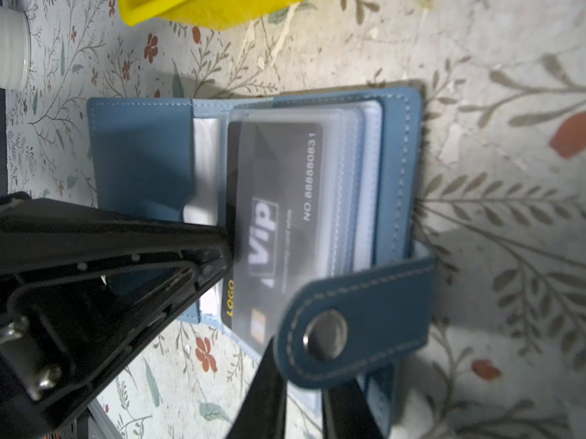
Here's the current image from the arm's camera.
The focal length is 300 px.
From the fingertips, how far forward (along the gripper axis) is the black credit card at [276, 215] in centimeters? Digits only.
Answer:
2.1
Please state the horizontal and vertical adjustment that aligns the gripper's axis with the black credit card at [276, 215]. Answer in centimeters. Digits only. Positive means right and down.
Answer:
-1.1, -3.4
